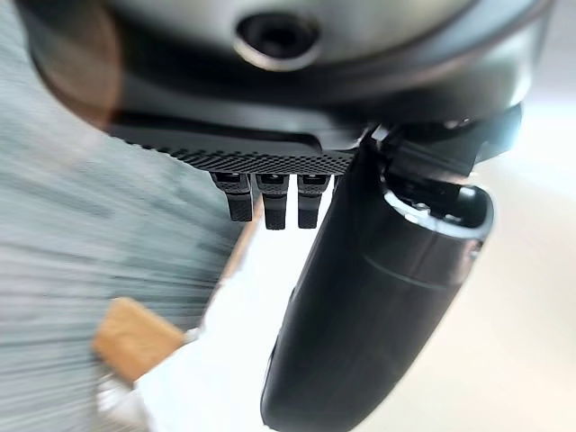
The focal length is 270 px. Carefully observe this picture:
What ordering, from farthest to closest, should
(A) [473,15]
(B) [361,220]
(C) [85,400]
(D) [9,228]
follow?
(C) [85,400], (D) [9,228], (B) [361,220], (A) [473,15]

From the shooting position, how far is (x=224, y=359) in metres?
0.639

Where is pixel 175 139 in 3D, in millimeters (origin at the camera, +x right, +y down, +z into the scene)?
(-30, -20, 64)

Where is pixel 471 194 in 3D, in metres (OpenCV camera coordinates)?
(0.041, -0.008, 0.066)

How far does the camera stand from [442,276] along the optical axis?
0.205 feet

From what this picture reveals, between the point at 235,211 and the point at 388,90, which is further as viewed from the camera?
the point at 235,211

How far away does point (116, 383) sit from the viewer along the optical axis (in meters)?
0.756

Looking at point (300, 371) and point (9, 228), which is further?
point (9, 228)

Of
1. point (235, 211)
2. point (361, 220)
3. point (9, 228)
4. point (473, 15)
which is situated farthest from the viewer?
point (9, 228)

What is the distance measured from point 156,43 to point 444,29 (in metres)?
0.049

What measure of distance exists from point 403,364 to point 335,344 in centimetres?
2.0

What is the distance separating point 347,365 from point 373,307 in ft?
0.066

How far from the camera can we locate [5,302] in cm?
53.6

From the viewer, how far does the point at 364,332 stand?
0.227 feet

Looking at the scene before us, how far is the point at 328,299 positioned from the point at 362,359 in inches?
0.75

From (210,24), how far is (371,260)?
0.180 feet

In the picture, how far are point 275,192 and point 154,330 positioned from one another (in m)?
0.746

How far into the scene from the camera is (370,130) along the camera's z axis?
62 mm

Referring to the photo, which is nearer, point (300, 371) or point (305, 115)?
point (305, 115)

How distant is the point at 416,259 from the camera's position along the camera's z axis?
0.202 ft

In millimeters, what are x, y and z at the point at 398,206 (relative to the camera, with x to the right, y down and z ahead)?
(22, -4, 61)

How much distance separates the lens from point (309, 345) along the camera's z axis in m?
0.077

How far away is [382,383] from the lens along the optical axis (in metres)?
0.078
